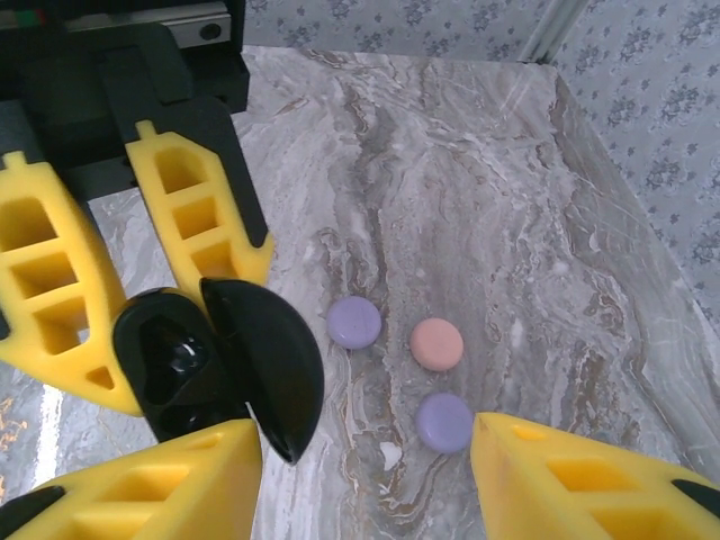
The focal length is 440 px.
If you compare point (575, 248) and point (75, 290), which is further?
point (575, 248)

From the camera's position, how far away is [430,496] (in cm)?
35.0

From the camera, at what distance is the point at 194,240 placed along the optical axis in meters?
0.11

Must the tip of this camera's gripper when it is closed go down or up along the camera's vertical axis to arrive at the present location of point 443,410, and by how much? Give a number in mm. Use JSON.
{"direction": "down", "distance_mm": 82}

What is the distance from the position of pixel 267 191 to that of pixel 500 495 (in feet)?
1.40

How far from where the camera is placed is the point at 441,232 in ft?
1.60

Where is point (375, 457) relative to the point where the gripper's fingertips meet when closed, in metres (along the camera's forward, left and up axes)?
(0.263, -0.010, -0.117)

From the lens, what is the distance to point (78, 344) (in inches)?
4.20

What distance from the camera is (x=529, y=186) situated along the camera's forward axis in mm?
555

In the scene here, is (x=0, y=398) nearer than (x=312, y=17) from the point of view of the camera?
Yes

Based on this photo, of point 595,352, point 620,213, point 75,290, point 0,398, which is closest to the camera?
point 75,290

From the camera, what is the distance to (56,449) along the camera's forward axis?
1.027 ft

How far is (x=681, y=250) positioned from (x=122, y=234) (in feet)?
2.13

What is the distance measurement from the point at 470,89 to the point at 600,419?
463 millimetres

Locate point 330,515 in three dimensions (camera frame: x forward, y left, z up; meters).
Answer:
(0.328, 0.024, -0.185)

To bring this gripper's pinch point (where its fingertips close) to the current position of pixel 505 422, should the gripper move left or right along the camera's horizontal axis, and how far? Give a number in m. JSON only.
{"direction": "right", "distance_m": 0.027}

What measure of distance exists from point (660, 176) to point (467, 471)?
1.549 feet

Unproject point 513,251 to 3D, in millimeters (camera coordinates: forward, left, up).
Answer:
(496, -172, 22)

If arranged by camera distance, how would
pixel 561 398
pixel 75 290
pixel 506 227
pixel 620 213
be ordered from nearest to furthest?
1. pixel 75 290
2. pixel 561 398
3. pixel 506 227
4. pixel 620 213

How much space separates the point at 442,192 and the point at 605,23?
1.310 feet

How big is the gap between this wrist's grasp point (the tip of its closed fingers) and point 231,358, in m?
0.04

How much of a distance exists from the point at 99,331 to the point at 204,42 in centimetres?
8.3

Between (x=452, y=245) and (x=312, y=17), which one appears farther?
(x=312, y=17)

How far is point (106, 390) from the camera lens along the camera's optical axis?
101 millimetres

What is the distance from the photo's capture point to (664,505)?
0.06 metres

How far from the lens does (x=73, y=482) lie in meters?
0.07

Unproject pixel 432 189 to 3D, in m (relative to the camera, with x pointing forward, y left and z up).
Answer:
(0.517, -0.084, 0.095)
